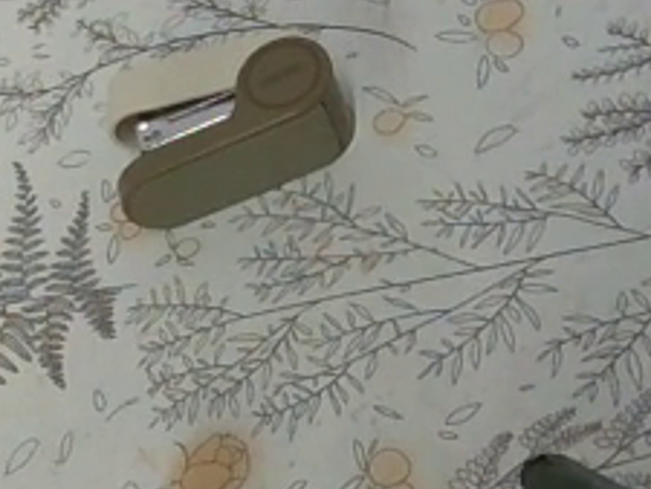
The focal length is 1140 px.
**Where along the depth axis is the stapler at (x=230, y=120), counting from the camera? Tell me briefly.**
Maybe 29.4 cm.

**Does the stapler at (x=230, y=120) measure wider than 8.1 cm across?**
Nope.

